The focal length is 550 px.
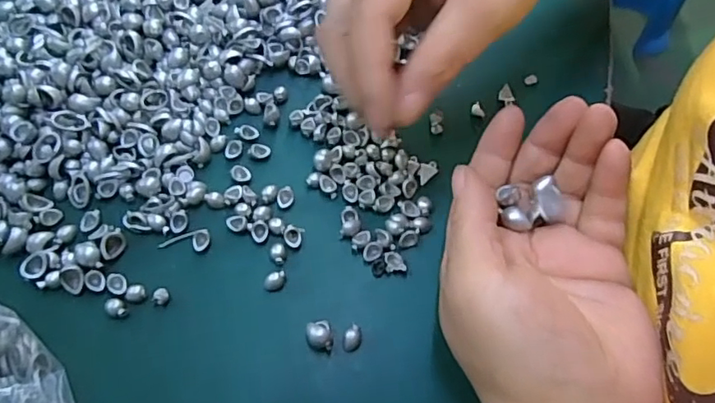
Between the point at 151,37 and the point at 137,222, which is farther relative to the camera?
the point at 151,37

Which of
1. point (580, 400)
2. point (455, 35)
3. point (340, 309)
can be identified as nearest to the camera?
point (580, 400)

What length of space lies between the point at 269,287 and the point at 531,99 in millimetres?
172

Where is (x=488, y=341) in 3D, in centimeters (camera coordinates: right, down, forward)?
(4.3, 4.6, 17.8)

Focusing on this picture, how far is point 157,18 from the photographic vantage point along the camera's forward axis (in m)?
0.289

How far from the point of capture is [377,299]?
0.243m

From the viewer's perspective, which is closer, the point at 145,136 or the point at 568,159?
the point at 568,159

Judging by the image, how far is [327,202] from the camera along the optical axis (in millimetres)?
263

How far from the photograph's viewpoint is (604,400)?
0.173m

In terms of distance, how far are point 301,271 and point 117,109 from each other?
0.410 ft

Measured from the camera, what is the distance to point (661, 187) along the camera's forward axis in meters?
0.233

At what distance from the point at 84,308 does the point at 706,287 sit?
0.796ft

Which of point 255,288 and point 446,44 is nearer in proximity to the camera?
point 446,44

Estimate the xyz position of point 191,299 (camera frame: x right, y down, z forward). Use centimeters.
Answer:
(-7.3, 4.3, 23.8)

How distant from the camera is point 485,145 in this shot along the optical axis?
23.8cm

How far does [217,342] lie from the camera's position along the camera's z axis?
0.233 m

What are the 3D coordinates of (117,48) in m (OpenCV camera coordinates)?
(-0.124, -0.079, 0.282)

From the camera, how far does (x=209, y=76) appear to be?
286mm

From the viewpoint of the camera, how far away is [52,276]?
0.777ft

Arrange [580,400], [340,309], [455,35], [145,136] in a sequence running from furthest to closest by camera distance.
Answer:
[145,136]
[340,309]
[455,35]
[580,400]

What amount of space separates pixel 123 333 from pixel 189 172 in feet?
0.261

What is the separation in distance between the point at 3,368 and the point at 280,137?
0.154 m

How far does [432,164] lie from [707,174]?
116 millimetres
